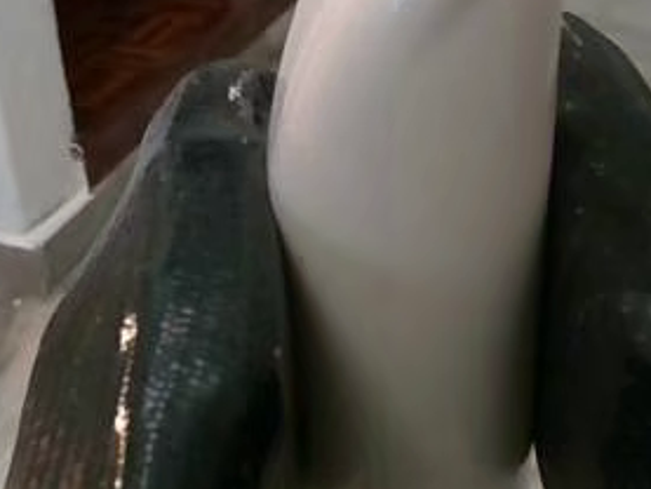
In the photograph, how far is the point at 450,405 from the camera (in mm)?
71

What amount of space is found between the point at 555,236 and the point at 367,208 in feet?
0.046

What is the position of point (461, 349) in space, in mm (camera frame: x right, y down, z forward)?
(9, 7, 68)

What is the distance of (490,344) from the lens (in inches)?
2.72

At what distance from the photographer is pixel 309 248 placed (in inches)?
2.56

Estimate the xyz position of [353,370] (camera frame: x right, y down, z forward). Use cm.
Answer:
(0.2, 0.9, 6.9)

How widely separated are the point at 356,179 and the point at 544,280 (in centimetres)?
1.7

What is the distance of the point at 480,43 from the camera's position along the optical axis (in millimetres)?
57

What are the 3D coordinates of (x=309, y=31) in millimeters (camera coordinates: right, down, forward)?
(-1, -14, 61)

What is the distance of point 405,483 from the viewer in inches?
2.97

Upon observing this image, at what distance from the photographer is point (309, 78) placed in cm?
6.1

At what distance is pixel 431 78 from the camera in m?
0.058

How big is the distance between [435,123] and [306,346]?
0.020 meters

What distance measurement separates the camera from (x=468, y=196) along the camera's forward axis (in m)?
0.062

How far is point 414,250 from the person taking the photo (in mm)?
63
